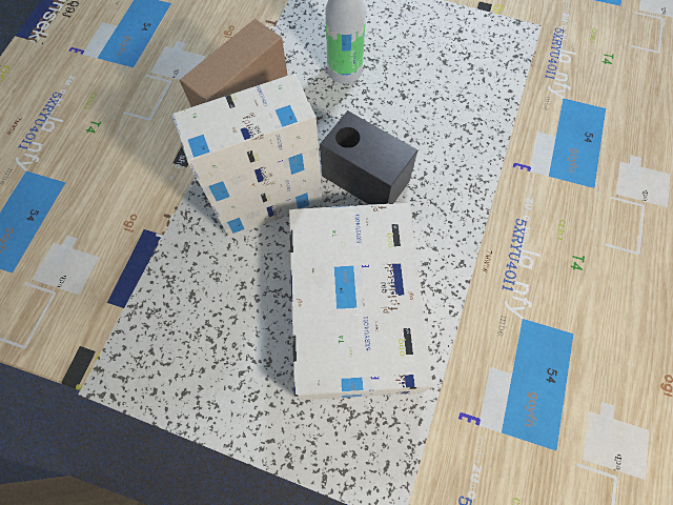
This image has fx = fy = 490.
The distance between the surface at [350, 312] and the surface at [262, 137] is 0.17 m.
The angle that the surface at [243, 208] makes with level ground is 90 deg.
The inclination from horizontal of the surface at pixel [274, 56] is 90 deg.
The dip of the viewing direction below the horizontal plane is 69 deg.
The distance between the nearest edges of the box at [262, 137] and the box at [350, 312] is 0.02 m.
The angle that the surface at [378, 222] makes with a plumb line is 90 deg.
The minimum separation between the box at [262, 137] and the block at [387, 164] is 0.01 m.
